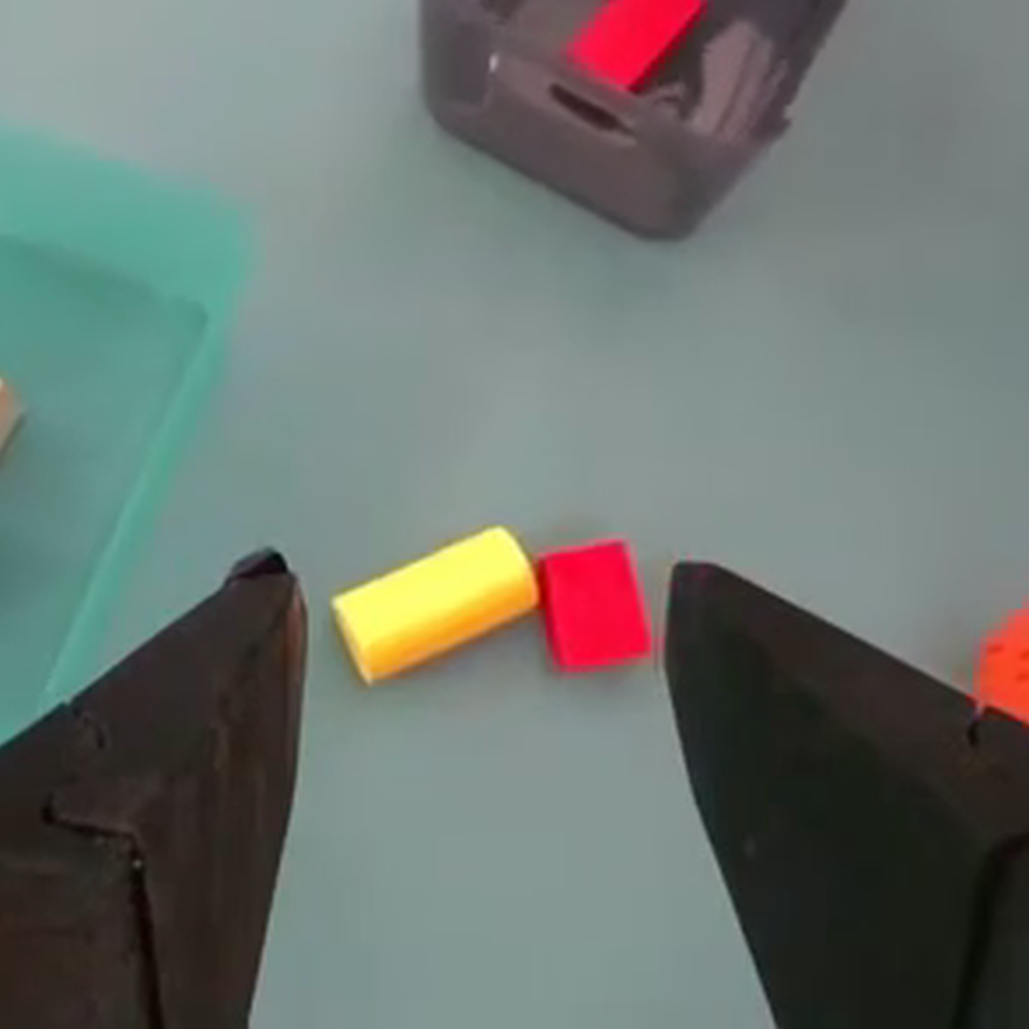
<question>Determine the physical width of the yellow block seen at (421, 610).</question>
<answer>The yellow block seen at (421, 610): about 2.8 cm.</answer>
<question>The yellow block seen at (421, 610) length?</question>
<answer>Maybe 6.3 cm.</answer>
<question>Please report the distance between the lens and the teal tray seen at (8, 253).</question>
<answer>About 41.5 cm.</answer>
